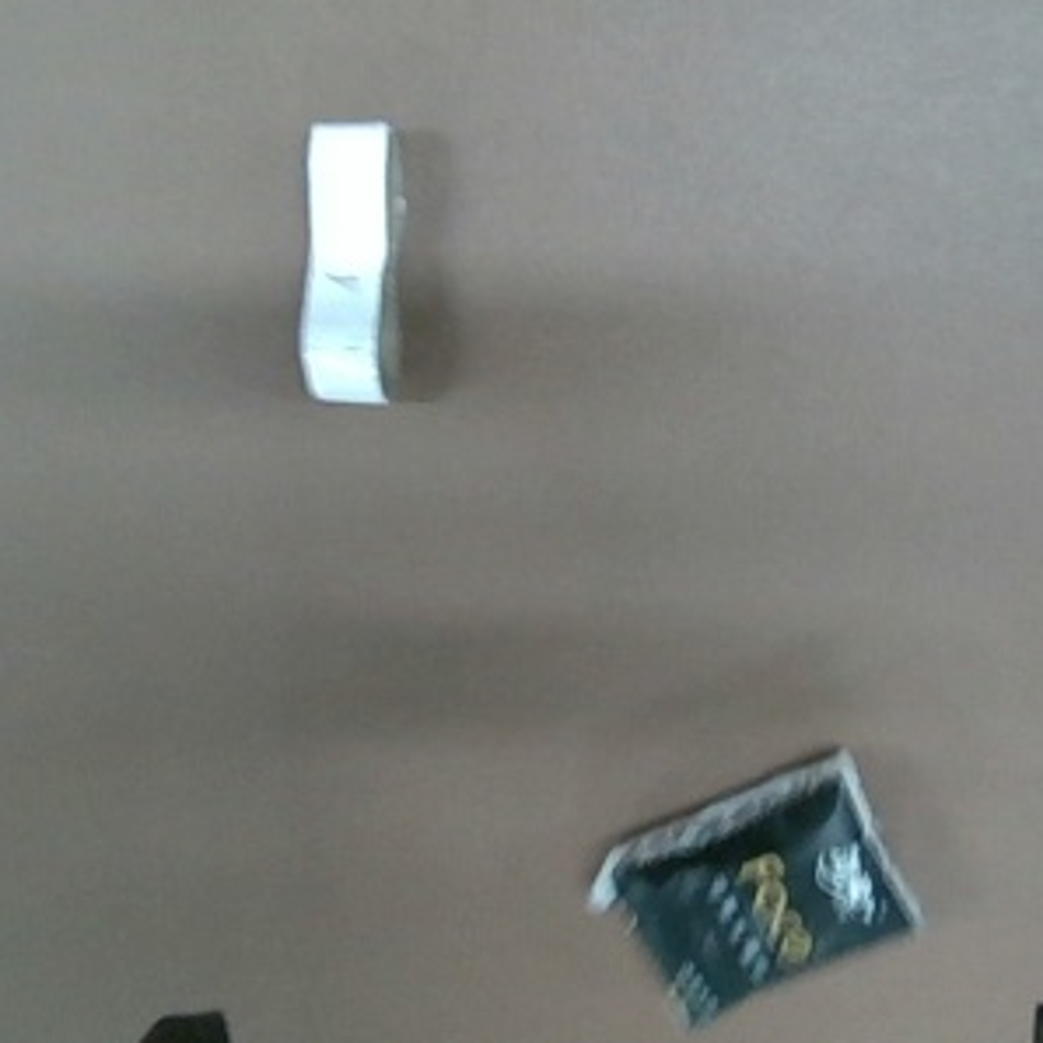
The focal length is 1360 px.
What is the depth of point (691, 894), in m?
0.371
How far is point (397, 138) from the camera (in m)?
0.352
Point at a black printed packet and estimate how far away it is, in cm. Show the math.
Location: (768, 883)
Edge pixels: (646, 940), (879, 835)
Size in pixels = sqrt((879 - 646)^2 + (940 - 835)^2) = 256 px
True size ≈ 7.1 cm
Distance from the camera = focal length * true size / size in pixels = 1360 * 7.1 / 256 = 37.7 cm
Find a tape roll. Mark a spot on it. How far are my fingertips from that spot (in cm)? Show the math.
Where the fingertips would meet: pixel (637, 1034), depth ≈ 16.4 cm
Tape roll: pixel (348, 327), depth ≈ 35.1 cm
Ahead = object depth - fingertip depth = 35.1 - 16.4 = 18.7 cm
Right of the fingertips ≈ -8.7 cm
Down from the fingertips ≈ -11.5 cm
Total distance = sqrt(ahead^2 + right^2 + down^2) = sqrt(18.7^2 + (-8.7)^2 + (-11.5)^2) = 23.6 cm
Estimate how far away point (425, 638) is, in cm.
38.4
